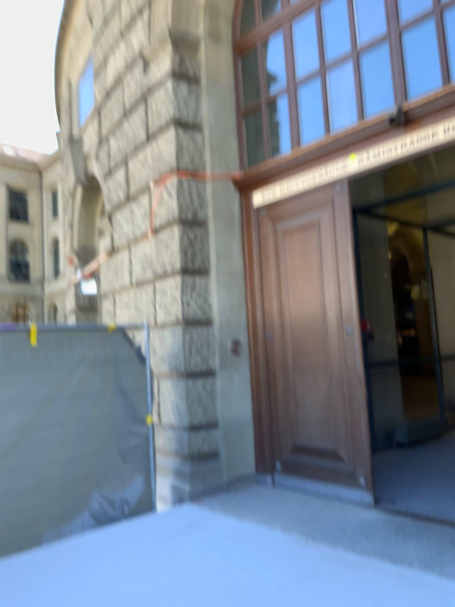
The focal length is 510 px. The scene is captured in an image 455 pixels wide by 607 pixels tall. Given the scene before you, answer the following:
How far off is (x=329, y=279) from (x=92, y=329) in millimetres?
2207

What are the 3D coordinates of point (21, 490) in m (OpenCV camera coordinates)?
(-1.73, 1.58, 4.28)

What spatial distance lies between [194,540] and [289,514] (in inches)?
33.9

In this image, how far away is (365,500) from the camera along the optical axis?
4316 mm

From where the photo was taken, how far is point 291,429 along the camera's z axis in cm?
495

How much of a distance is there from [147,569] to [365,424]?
214 centimetres

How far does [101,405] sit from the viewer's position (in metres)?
4.76

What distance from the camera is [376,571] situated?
3.04 m

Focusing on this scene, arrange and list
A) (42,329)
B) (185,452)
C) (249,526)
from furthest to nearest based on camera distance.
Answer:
(185,452), (42,329), (249,526)

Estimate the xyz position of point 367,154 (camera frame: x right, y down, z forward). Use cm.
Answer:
(117, -124, 432)

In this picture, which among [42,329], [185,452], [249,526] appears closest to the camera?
[249,526]

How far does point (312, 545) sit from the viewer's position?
11.5ft

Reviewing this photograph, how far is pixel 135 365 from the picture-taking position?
491cm

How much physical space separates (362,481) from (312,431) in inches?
24.7

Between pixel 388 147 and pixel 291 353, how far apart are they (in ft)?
6.70

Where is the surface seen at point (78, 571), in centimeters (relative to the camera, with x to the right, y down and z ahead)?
(-99, 177, 337)

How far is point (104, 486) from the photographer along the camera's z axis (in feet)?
15.7

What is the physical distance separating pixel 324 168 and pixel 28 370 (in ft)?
10.3

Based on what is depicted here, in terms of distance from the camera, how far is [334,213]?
15.1ft

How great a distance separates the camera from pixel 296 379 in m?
4.91

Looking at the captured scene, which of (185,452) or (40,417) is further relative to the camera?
(185,452)

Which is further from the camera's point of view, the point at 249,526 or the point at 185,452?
the point at 185,452
